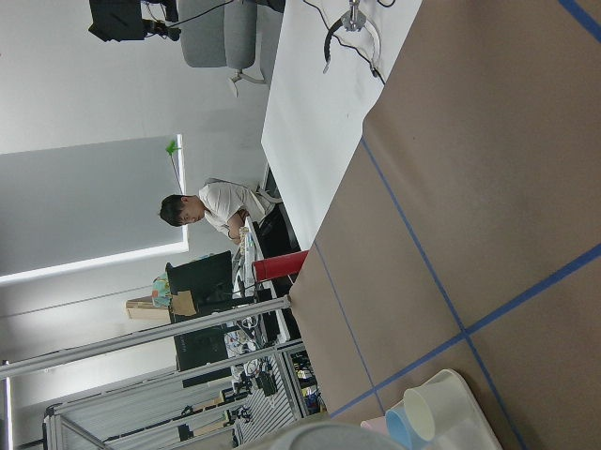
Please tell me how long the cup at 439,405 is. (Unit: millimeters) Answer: Somewhere around 99 mm.
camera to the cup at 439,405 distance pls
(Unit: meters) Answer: About 0.626 m from the camera.
